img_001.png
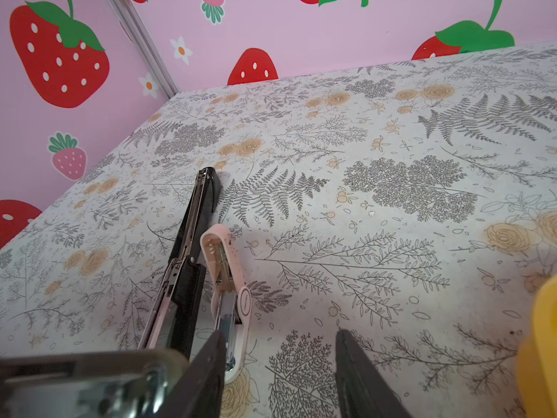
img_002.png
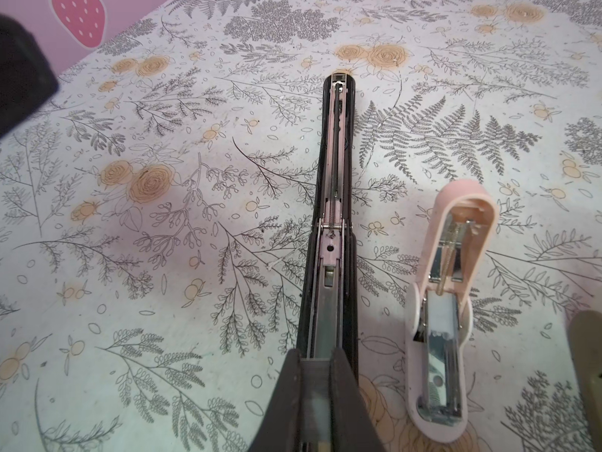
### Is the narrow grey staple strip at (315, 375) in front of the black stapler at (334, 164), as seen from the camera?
yes

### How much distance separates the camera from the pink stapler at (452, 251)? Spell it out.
eleven centimetres

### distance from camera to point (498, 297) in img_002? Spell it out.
fourteen centimetres

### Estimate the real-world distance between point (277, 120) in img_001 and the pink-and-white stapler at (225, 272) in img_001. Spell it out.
thirty centimetres

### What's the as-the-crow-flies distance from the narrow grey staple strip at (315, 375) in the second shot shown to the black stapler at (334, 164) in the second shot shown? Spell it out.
thirteen centimetres

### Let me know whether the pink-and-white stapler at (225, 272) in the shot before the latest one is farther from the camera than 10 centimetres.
yes

